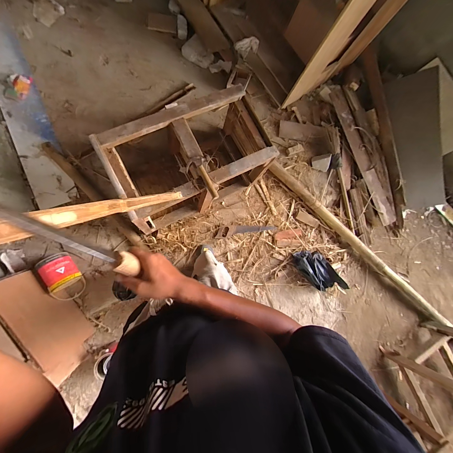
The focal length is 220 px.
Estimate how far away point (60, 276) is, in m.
1.12
